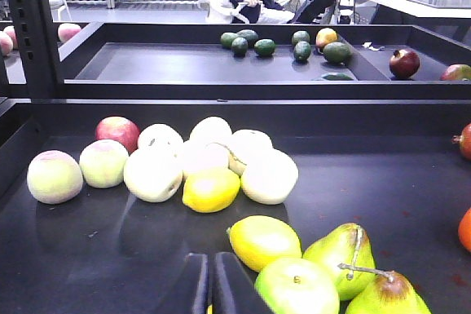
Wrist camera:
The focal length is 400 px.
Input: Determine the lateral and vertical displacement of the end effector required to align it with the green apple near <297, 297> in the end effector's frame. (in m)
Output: Right by 0.082 m / down by 0.155 m.
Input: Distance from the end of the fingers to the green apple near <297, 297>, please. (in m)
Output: 0.266 m.
